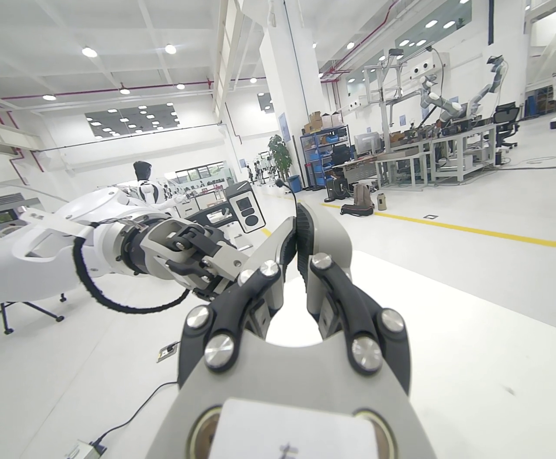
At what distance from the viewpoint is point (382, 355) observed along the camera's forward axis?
0.06m

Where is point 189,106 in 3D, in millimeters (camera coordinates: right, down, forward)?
(-3750, -3853, 6879)

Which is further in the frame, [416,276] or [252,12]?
[252,12]

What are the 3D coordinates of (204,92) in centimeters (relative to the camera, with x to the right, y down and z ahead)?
(-327.5, -443.3, 698.9)

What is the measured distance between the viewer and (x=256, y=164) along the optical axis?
267.81 inches

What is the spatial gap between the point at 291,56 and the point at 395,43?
3.57 metres

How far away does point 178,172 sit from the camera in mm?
6658

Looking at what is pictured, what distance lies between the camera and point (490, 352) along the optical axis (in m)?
0.35

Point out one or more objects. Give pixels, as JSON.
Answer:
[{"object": "zip tie", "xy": [296, 204]}]

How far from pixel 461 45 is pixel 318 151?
4.53 metres

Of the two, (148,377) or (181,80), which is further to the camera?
(181,80)

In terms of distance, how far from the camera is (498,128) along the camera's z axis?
377.9 centimetres

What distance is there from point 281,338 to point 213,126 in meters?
8.25

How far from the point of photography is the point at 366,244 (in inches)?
85.77

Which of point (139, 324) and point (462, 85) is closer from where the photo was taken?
point (139, 324)

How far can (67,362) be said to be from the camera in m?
1.55

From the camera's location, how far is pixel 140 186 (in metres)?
2.46

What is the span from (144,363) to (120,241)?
5.768 feet
